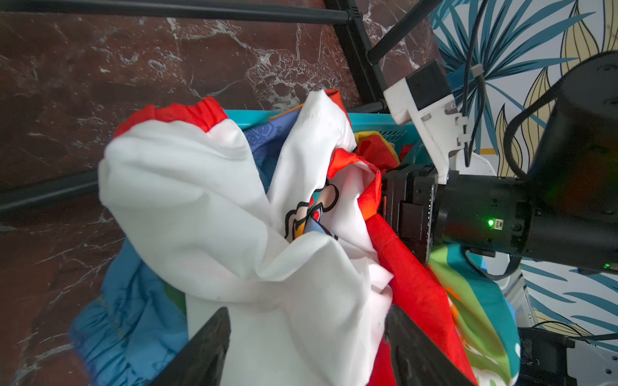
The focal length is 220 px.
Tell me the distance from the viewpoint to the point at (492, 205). 15.9 cm.
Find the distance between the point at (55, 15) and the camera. 21.2 cm.
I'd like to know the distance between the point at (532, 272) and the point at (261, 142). 78.9 cm.
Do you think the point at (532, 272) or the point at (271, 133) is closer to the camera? The point at (271, 133).
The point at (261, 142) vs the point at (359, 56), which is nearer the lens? The point at (261, 142).
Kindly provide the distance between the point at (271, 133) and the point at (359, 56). 29.7 cm.
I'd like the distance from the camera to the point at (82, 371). 18.0 cm.
